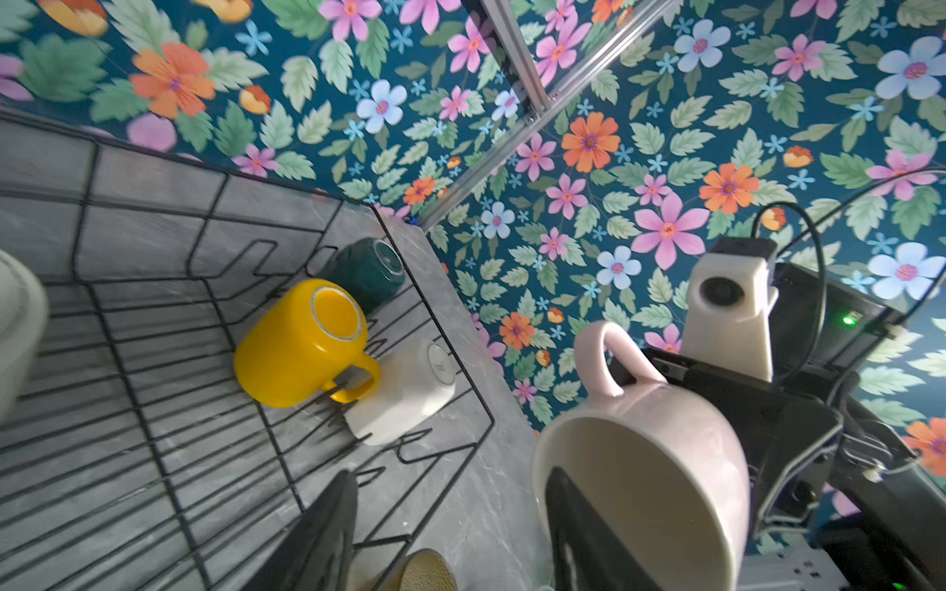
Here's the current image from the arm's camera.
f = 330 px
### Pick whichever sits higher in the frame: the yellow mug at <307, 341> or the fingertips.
the yellow mug at <307, 341>

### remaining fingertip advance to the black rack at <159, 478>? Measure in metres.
~0.09 m

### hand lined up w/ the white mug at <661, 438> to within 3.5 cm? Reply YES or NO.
NO

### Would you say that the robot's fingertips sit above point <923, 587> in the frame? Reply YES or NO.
YES

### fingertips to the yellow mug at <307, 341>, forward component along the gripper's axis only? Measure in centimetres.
~16 cm

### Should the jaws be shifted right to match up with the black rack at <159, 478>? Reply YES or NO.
NO

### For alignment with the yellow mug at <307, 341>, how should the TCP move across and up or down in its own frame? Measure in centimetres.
12 cm left, then 6 cm down

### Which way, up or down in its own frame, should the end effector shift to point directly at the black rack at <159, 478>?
down

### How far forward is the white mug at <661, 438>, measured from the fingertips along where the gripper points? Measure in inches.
~1 in

